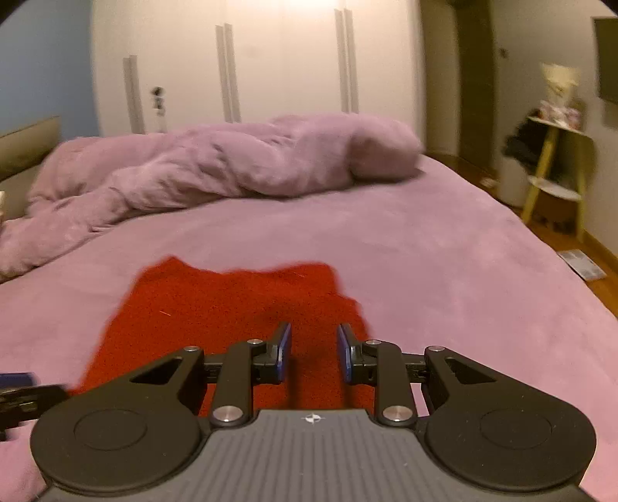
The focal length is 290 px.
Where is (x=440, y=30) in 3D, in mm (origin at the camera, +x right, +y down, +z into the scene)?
(1594, -2857, 2431)

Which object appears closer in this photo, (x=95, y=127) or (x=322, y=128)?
(x=322, y=128)

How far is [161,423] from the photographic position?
0.047 meters

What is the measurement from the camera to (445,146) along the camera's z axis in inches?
129.19

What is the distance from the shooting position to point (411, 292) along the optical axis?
0.325 metres

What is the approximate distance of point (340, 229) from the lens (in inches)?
19.42

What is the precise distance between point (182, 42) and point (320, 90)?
1070 millimetres

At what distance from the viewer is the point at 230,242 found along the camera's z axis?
1.624 ft

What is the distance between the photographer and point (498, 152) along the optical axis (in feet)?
7.532

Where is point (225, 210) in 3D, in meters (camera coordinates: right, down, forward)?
(-0.203, -0.118, 0.648)

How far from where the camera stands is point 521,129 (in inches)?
59.59

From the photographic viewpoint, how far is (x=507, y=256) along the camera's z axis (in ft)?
1.182

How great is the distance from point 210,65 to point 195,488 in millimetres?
2134

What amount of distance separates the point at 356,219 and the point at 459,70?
3.562 metres

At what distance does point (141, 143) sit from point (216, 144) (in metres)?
0.422

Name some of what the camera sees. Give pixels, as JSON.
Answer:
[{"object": "yellow-legged side table", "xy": [556, 170]}]

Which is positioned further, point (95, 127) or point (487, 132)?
point (487, 132)

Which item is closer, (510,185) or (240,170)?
(240,170)
